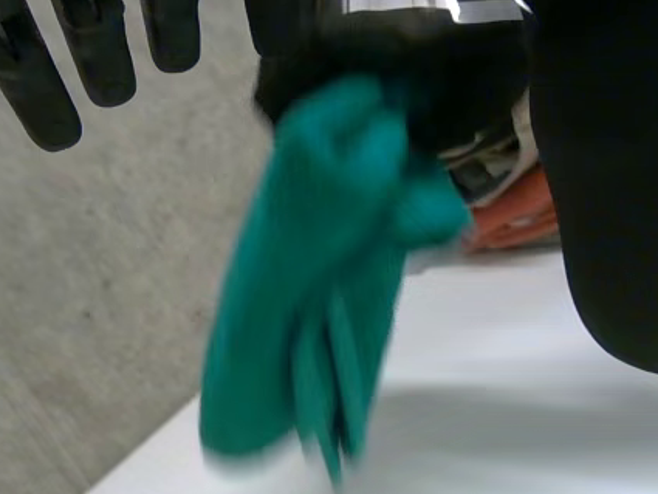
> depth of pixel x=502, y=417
The z-distance from the camera to pixel x=502, y=417 is 41.9 centimetres.
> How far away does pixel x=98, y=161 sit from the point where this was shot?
The camera depth at pixel x=98, y=161 is 65.3 centimetres.
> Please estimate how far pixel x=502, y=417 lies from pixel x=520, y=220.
Pixel x=520, y=220 lies at a distance from pixel x=502, y=417 of about 24.8 centimetres.
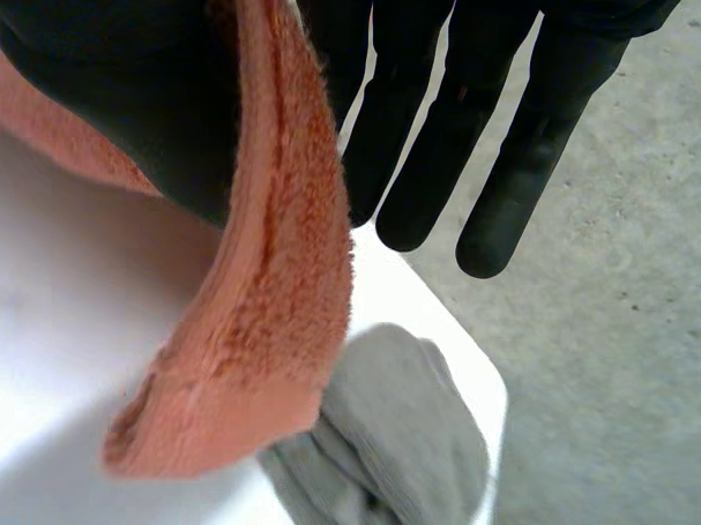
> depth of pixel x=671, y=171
The z-distance from the camera to pixel x=671, y=171 is 54.7 centimetres.
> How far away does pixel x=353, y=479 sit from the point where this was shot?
The camera depth at pixel x=353, y=479 is 30.7 centimetres.
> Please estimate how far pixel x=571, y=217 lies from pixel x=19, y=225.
Pixel x=19, y=225 lies at a distance from pixel x=571, y=217 of about 60.1 centimetres.
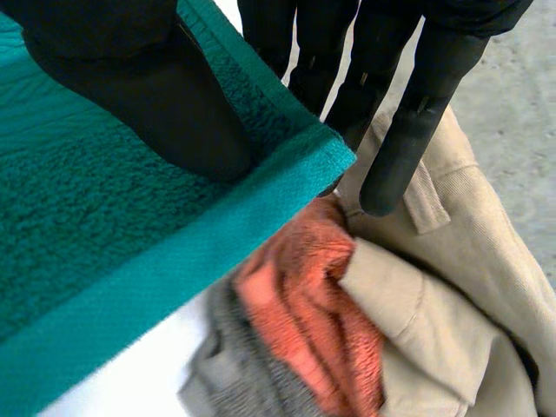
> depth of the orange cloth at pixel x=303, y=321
The z-distance from the camera to the orange cloth at pixel x=303, y=321 is 15.6 centimetres.
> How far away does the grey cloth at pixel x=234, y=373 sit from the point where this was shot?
The camera depth at the grey cloth at pixel x=234, y=373 is 17.3 centimetres.
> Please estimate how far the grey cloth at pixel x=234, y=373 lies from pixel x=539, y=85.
Pixel x=539, y=85 lies at a distance from the grey cloth at pixel x=234, y=373 of about 51.9 centimetres.
